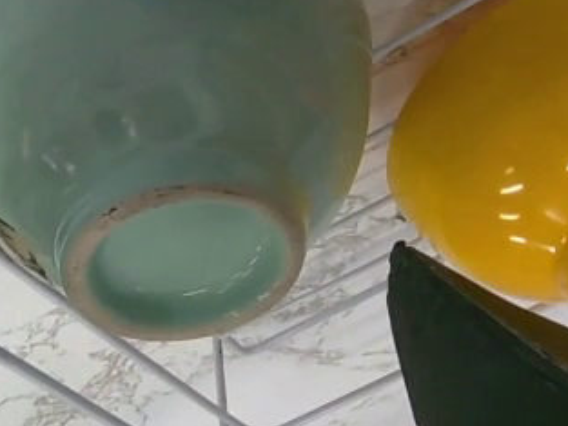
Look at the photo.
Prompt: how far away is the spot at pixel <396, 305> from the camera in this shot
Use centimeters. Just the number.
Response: 15.0

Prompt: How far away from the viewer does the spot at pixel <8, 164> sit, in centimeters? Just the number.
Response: 14.2

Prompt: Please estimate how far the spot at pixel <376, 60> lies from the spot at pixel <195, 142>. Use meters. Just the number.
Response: 0.113

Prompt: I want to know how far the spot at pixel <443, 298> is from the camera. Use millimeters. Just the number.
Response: 122

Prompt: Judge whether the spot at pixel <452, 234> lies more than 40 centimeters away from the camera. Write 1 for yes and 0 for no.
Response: 0

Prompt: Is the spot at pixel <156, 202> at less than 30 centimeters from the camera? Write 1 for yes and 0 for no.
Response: 1

